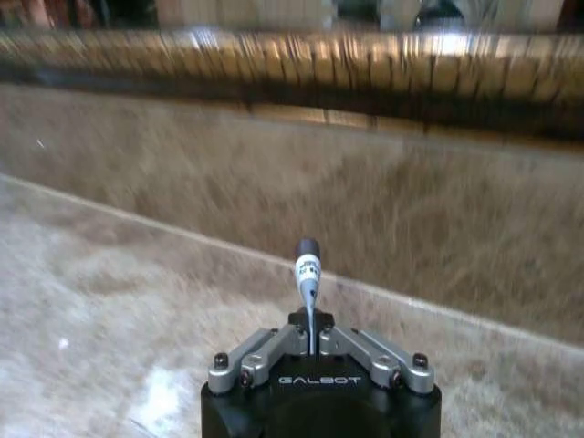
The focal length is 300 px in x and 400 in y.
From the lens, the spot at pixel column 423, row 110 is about 8.1 inches away.
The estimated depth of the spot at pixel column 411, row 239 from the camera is 10.1 inches.
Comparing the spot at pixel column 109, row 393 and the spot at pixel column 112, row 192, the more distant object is the spot at pixel column 112, row 192.
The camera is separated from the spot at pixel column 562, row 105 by 6.7 inches.
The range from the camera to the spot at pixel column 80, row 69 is 12.2 inches.
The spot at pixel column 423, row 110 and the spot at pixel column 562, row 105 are 2.9 inches apart.
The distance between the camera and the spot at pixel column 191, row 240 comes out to 14.5 inches.
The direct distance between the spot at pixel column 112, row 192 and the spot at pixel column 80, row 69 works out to 5.2 inches.
